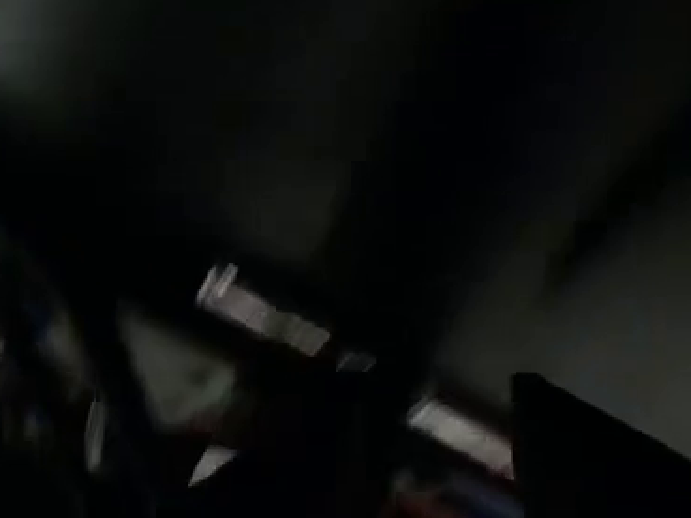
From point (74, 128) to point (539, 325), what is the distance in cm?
9.8

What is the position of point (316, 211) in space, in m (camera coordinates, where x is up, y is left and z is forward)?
(0.009, 0.005, 0.113)

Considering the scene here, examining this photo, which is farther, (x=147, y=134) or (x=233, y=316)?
(x=233, y=316)

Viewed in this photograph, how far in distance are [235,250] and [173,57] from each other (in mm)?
51

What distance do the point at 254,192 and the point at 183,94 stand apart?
23mm

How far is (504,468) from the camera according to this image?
0.170m

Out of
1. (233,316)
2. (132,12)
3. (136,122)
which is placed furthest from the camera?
(233,316)

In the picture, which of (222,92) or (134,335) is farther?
(134,335)

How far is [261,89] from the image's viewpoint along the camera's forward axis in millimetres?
93

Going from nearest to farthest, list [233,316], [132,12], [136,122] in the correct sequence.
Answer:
[132,12] < [136,122] < [233,316]

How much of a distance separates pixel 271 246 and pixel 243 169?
0.023 meters

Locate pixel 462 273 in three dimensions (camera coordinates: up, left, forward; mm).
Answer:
(-3, -22, 111)

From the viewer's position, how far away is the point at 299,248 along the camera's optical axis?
0.125 m

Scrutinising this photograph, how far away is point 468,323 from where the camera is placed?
0.124m

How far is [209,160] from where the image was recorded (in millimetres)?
112

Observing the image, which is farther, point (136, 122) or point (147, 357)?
point (147, 357)

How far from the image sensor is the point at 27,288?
6.22 inches

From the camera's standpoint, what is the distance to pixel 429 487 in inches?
6.66

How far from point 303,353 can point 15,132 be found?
3.20 inches

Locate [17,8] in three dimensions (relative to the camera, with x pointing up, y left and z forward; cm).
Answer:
(3.9, 5.1, 9.9)

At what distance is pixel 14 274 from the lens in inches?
6.23

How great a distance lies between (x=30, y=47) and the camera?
4.16 inches

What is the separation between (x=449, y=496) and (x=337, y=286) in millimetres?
82
